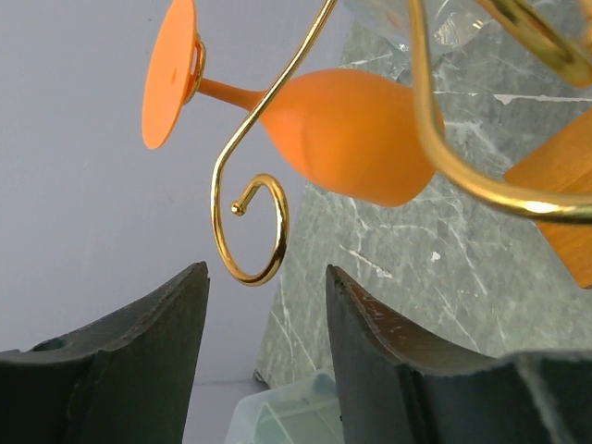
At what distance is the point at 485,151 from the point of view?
418 millimetres

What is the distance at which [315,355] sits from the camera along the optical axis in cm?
59.2

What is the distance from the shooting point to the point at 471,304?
1.348 ft

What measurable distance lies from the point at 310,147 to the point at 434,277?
0.922 ft

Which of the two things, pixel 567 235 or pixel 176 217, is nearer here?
pixel 567 235

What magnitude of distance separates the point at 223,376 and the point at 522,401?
735 millimetres

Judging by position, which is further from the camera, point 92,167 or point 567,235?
point 92,167

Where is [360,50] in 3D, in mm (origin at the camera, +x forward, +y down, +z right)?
(591, -252, 94)

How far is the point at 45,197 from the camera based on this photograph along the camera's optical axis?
47.4 centimetres

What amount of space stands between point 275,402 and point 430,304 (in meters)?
0.20

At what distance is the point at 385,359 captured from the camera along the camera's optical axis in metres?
0.07

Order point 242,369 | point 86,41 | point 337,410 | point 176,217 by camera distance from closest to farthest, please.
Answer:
point 337,410 → point 86,41 → point 176,217 → point 242,369

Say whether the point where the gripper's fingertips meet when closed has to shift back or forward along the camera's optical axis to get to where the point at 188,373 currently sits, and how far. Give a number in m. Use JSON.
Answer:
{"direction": "back", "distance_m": 0.035}

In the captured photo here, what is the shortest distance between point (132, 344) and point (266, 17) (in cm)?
56.7

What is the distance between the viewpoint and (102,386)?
2.34 inches

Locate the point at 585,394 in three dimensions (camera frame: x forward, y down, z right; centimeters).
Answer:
(3.2, 1.4, 2.3)

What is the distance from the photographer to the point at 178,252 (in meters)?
0.59

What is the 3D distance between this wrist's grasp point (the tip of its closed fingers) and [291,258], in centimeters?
52.1

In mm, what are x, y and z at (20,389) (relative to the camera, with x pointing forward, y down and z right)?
(45, 20, -32)

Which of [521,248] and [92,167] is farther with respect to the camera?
[92,167]

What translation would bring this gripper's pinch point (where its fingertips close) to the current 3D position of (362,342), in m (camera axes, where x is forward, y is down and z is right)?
(-0.069, 0.006, 0.025)

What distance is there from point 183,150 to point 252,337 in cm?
35.4

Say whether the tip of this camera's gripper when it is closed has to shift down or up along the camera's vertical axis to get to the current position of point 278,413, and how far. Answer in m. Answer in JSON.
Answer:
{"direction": "down", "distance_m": 0.147}

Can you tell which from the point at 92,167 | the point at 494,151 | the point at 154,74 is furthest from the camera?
the point at 92,167

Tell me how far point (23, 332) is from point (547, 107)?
0.66 meters

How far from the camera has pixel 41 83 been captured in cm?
43.7

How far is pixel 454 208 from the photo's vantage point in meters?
0.44
